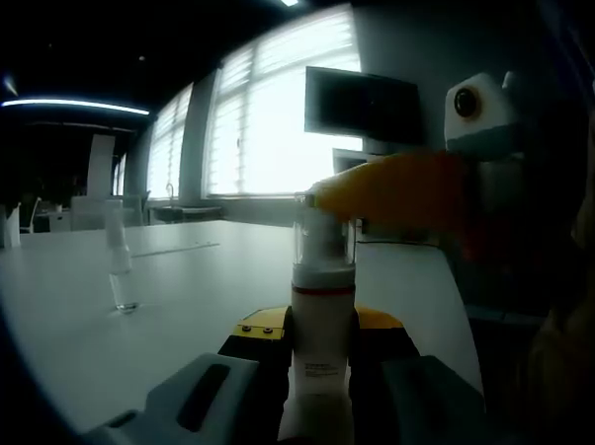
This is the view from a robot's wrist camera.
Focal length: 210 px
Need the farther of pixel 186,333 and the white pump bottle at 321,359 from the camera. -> Pixel 186,333.
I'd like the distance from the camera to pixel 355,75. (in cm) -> Approximately 82.2 cm.
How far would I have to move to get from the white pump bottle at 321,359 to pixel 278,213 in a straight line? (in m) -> Approximately 1.491 m.
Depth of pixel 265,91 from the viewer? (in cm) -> Approximately 166.9 cm.
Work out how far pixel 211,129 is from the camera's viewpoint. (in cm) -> Approximately 213.8 cm.
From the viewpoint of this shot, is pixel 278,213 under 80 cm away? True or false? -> False.
